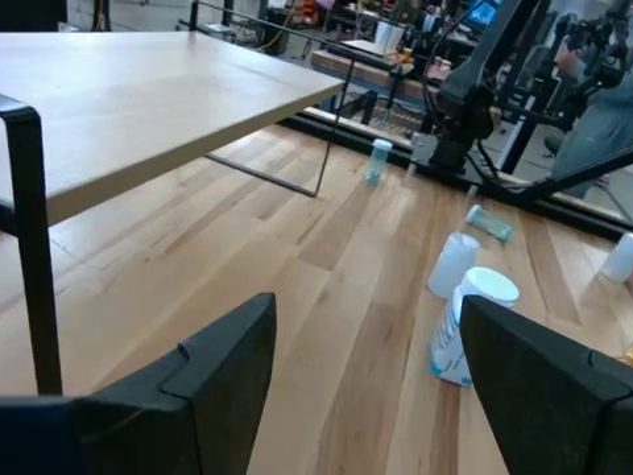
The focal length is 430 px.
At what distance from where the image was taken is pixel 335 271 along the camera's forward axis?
41.8 cm

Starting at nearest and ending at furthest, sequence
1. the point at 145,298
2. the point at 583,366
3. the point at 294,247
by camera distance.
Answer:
the point at 583,366 < the point at 145,298 < the point at 294,247

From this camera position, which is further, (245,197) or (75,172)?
(245,197)

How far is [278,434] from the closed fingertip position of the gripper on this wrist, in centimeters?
18.4

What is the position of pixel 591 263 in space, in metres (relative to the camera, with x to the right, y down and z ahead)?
(0.389, 0.036, 0.580)

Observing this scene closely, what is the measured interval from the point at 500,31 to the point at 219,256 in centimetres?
51.7

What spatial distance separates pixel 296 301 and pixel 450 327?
0.129m

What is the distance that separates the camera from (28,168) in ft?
0.431

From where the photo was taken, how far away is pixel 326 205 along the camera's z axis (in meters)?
0.538

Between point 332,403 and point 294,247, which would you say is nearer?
point 332,403

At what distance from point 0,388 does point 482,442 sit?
0.298 metres

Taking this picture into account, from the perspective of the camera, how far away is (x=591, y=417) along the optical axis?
0.059 metres

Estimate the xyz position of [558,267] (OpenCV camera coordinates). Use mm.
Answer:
(320, 39, 546)

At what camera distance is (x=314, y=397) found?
286 millimetres

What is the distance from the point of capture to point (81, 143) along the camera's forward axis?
0.629ft

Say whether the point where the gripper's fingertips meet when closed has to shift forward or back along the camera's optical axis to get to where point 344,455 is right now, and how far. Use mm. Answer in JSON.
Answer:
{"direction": "forward", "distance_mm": 147}

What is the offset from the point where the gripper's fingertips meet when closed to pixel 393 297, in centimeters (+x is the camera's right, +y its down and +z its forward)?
(5.8, 3.7, 29.5)

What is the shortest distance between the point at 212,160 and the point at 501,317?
20.75 inches

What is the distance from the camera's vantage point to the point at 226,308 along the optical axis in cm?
34.1

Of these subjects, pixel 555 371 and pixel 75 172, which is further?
pixel 75 172

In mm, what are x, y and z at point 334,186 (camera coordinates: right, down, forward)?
(25, -70, 592)

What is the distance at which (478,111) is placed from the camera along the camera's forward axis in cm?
66.3

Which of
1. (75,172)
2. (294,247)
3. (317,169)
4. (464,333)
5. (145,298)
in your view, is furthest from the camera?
(317,169)

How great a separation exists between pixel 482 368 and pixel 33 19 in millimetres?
3656

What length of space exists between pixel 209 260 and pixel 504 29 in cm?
52.8

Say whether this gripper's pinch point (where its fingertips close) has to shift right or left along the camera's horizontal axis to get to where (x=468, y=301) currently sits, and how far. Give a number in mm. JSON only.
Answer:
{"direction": "right", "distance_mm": 21}

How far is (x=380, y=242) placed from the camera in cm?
48.9
